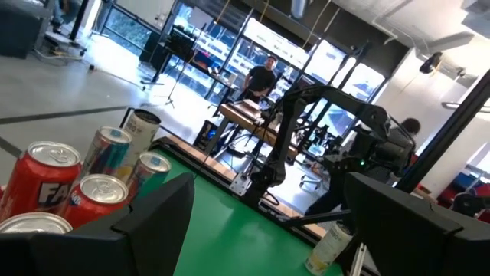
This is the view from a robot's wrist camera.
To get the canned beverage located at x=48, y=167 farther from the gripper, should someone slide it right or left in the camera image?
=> left
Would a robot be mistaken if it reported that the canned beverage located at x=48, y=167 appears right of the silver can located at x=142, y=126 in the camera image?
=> yes
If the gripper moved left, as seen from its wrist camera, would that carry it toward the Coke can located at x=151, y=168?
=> yes
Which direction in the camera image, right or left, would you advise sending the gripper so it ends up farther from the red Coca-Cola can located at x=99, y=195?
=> right
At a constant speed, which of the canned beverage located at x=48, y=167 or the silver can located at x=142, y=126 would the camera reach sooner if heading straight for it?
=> the canned beverage
